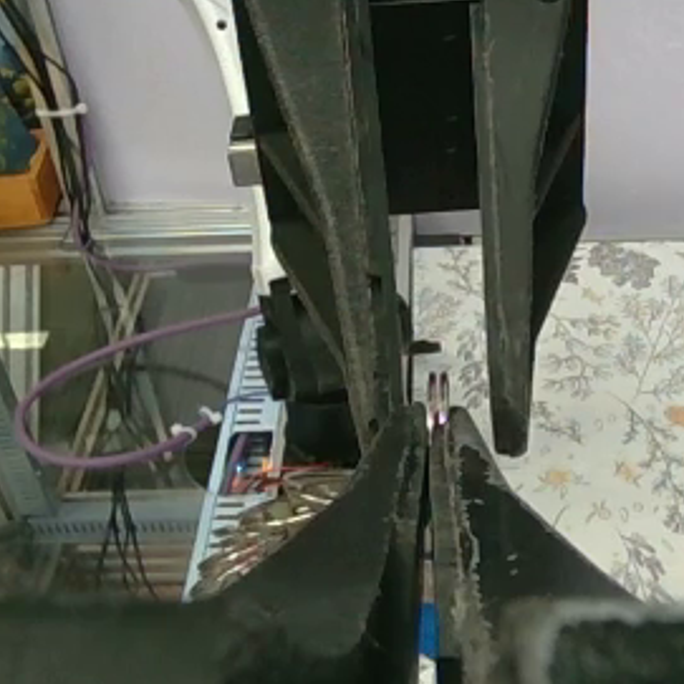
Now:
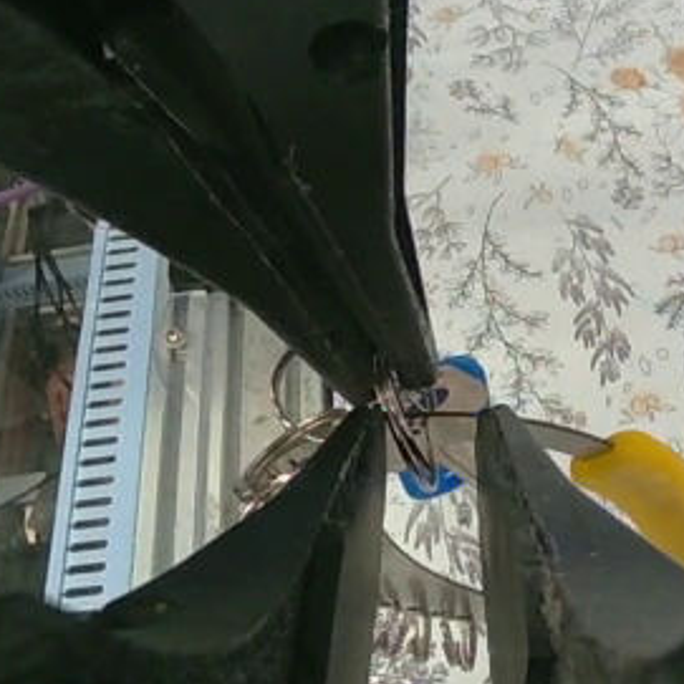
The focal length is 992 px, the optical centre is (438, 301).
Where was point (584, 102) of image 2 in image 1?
[641, 432]
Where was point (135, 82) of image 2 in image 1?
moved
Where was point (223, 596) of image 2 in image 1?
on the gripper
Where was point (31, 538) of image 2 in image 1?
out of view
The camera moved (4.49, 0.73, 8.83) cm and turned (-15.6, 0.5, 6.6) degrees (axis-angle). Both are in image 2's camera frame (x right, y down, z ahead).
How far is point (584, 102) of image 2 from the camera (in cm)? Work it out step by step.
Match in image 1: (641, 432)
Lens distortion: small
Corrected for the turn = (641, 432) rotated by (15.6, -0.5, -6.6) degrees = (631, 137)
Parallax in x = 631 - 584 = 47 px
Pixels from centre = 631 - 438 = 193 px
Depth = (focal length * move right - pixels from centre * move ahead) / parallax = (992 * 4.49 - 193 * 8.83) / 47 = (4454.08 - 1704.19) / 47 = 2749.89 / 47 = 58.5 cm
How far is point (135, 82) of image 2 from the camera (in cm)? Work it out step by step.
Match in image 1: it moved, so can't triangulate
Depth: about 9.5 cm
